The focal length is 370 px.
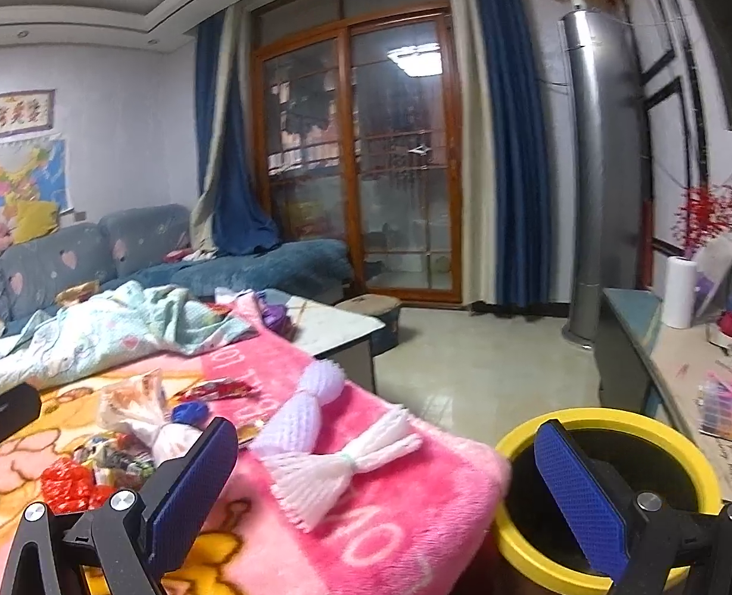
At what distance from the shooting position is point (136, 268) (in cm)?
251.1

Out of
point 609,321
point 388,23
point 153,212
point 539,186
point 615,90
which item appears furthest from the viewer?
point 153,212

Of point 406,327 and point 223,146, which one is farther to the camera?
point 223,146

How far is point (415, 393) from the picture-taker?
4.764 feet

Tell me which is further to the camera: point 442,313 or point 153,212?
point 153,212

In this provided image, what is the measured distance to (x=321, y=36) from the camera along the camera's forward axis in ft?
7.62

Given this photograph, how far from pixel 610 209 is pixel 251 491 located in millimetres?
1842

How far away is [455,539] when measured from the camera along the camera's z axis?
8.63 inches

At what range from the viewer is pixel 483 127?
1870 millimetres

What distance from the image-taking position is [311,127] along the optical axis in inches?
104.56

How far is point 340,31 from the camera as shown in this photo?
2249 mm

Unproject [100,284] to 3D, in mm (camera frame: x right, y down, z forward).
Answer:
(-1980, -129, 2196)

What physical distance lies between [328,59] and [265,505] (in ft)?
9.73

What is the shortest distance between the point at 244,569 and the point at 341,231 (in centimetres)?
268.6

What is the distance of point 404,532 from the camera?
0.22 metres

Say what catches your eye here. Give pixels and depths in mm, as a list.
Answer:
- low cabinet (683, 368): 566 mm
- yellow-rimmed bin (660, 457): 303 mm
- white tassel (342, 467): 265 mm

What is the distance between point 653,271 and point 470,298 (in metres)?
1.13

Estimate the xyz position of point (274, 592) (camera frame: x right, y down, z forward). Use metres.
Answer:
(-0.062, 0.186, 0.172)
